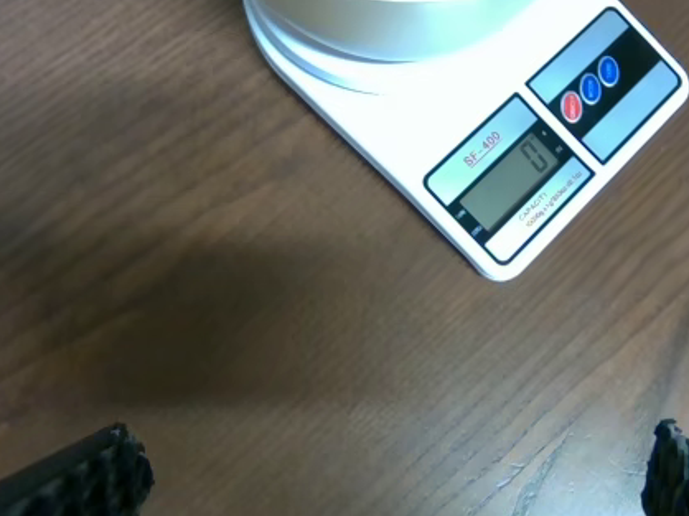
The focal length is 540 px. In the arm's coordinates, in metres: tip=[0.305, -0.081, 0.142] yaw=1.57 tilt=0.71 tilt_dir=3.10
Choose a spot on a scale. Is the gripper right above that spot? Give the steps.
Scale: pixel (493, 84)
Spot straight below the gripper: (386, 435)
Error right in the picture ≈ 0.048 m
Error up in the picture ≈ 0.162 m
Picture right, in the arm's axes = (cos(yaw), sin(yaw)) = (cos(1.57), sin(1.57)) = (0.001, 1.000)
Picture up, in the arm's axes = (-sin(yaw), cos(yaw)) = (-1.000, 0.001)
Move = error right × picture right + error up × picture up = 0.048 × (0.001, 1.000) + 0.162 × (-1.000, 0.001) = (-0.162, 0.048) m
New position = tip + move = (0.305, -0.081) + (-0.162, 0.048) = (0.143, -0.033) m
Distance to move = √((-0.162)² + 0.048²) = 0.169 m
Lined up (within 0.02 m)? 0.169 ≥ 0.02, so no
